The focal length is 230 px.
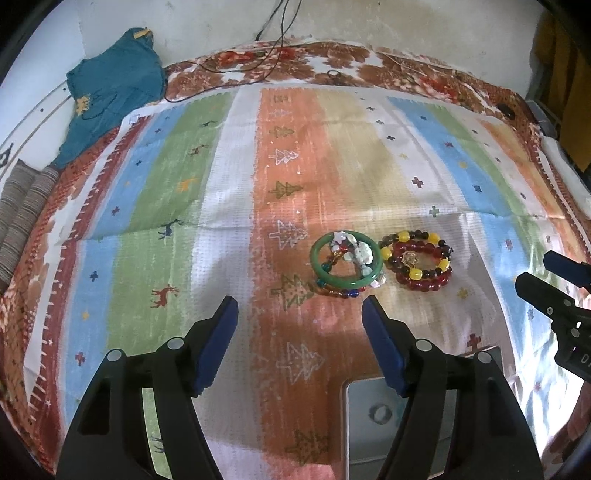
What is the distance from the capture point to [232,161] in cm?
30.3

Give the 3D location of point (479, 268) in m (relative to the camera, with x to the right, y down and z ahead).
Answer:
(0.225, 0.031, 0.217)

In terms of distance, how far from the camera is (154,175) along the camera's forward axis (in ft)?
0.97

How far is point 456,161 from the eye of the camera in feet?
1.07

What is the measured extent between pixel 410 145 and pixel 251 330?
0.37 metres

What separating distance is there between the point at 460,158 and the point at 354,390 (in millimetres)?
433

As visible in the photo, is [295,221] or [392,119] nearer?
[295,221]

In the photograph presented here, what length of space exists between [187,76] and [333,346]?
0.79 m

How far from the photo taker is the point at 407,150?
32.7 centimetres

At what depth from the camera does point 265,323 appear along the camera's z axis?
0.631 ft

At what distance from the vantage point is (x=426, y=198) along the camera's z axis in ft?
0.89

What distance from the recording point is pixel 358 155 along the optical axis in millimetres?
315

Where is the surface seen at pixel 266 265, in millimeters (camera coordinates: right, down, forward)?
(-33, 22, 225)

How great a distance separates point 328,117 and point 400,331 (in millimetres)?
396

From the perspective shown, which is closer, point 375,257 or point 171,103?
point 375,257

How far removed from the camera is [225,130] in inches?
13.60
